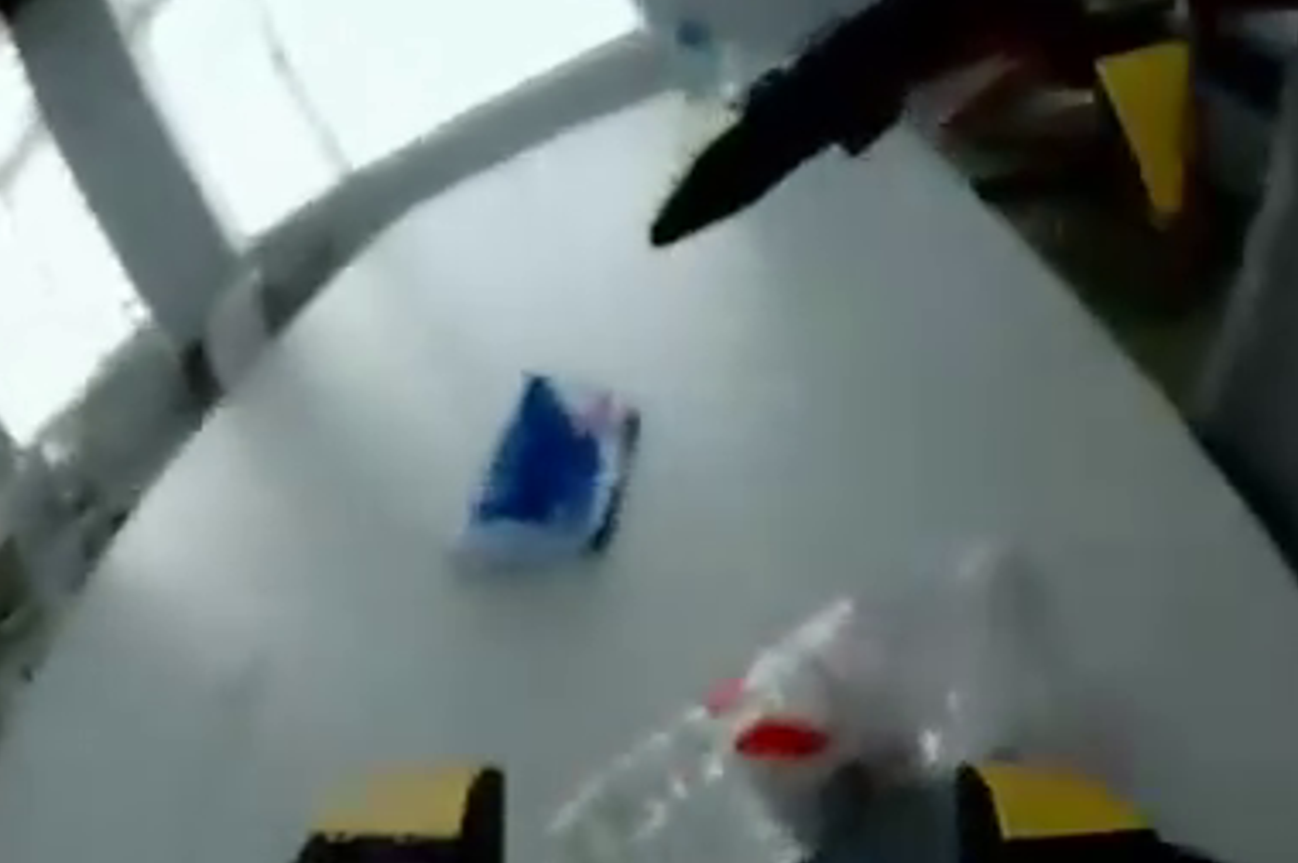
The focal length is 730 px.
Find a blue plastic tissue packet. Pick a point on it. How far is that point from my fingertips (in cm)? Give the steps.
Where the fingertips would meet: pixel (711, 748), depth ≈ 12.4 cm
Blue plastic tissue packet: pixel (546, 505), depth ≈ 39.8 cm
Forward = object depth - fingertip depth = 39.8 - 12.4 = 27.4 cm
Right of the fingertips ≈ -9.8 cm
Down from the fingertips ≈ -3.0 cm
Straight-line distance = √(forward² + right² + down²) = √(27.4² + (-9.8)² + (-3.0)²) = 29.3 cm
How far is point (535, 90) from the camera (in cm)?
204.2
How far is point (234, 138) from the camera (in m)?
2.02
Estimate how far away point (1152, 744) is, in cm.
19.4
